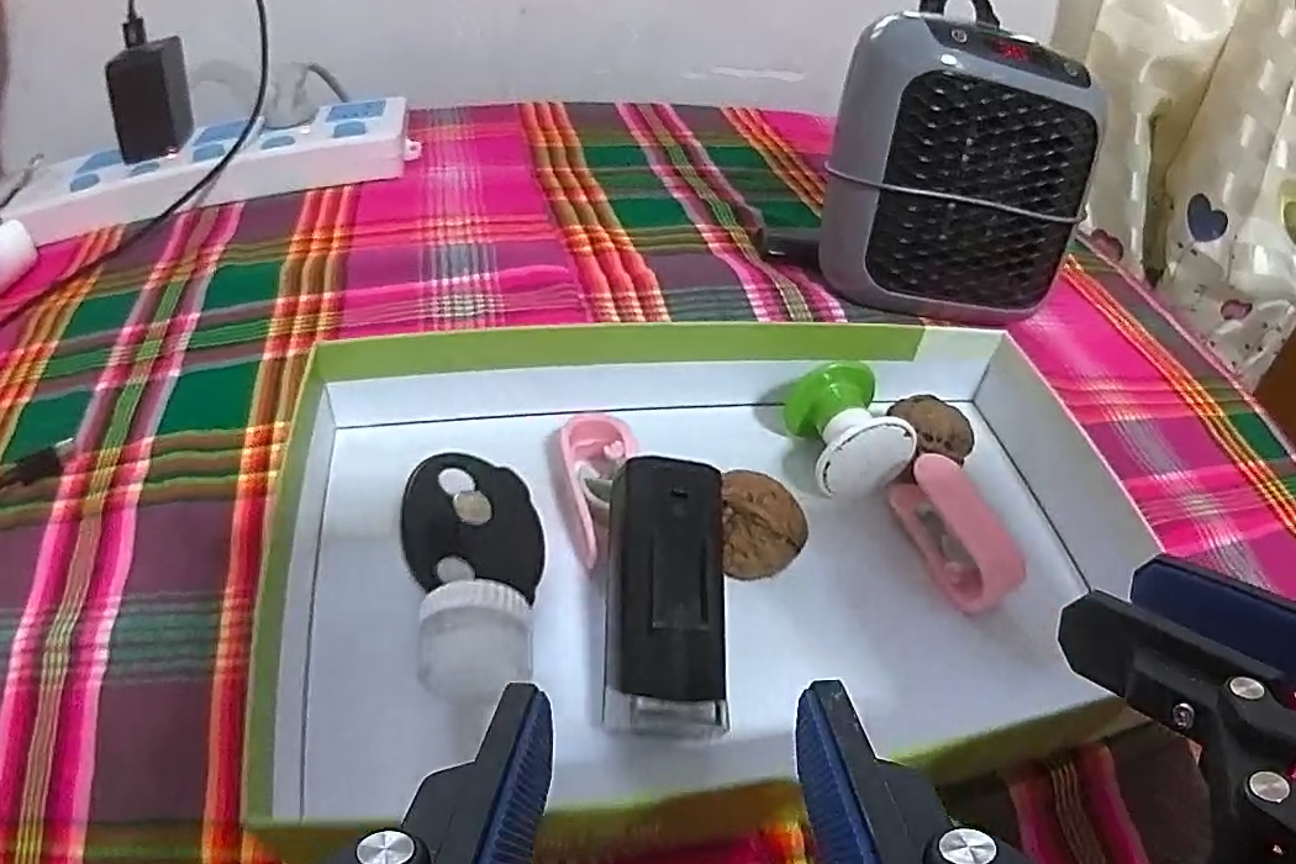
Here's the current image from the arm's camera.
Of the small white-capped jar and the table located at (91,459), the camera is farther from the table.
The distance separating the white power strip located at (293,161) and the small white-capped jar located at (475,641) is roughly 31.6 centimeters.
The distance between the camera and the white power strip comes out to 33.4 centimeters.
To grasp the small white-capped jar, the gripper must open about 2.6 centimeters.
